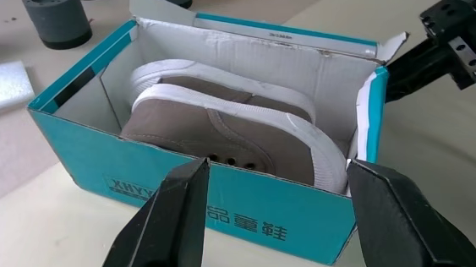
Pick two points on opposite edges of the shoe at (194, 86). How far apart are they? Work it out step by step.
Actual span ≈ 12.9 cm
Edges: (131, 80), (306, 97)
Span in pixels = √((306 − 131)² + (97 − 80)²) = 176 px
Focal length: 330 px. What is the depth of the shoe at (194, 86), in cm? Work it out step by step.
Distance from the camera = focal length × actual span ÷ span in pixels = 330 × 12.9 ÷ 176 = 24.2 cm
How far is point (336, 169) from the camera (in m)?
0.20
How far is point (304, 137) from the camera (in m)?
0.20
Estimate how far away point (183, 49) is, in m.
0.26
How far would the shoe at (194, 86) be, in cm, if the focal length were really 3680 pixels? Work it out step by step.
Distance from the camera = focal length × actual span ÷ span in pixels = 3680 × 12.9 ÷ 176 = 269.7 cm
